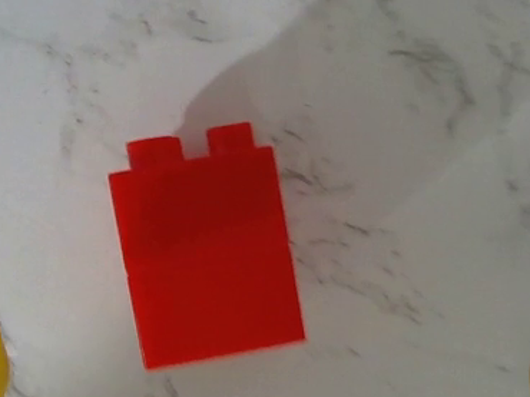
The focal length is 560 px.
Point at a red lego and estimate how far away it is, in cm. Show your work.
Pixel: (202, 228)
Opposite edges: (189, 160), (225, 354)
Size in pixels = √((225 − 189)² + (354 − 160)²) = 197 px
Real size ≈ 3.8 cm
Depth = focal length × real size / size in pixels = 560 × 3.8 / 197 = 10.8 cm
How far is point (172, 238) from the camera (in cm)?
10.5
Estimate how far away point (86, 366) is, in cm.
13.8
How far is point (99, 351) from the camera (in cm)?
13.8
